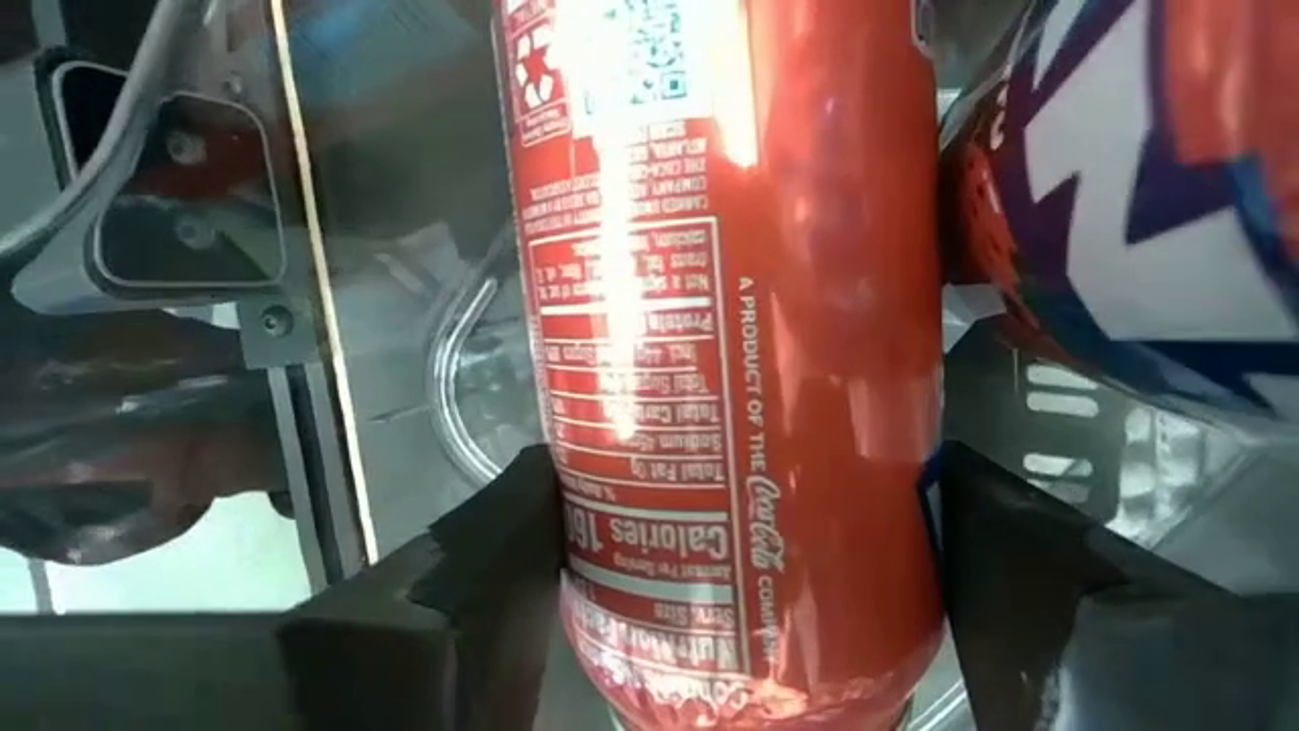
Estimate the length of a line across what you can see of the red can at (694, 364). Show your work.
Physical size ≈ 5.2 cm
Edge pixels: (536, 369), (940, 357)
Size in the image = √((940 - 536)² + (369 - 357)²) = 404 px
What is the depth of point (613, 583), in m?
0.084
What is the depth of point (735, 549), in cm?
7.7
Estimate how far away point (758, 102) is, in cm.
7.0
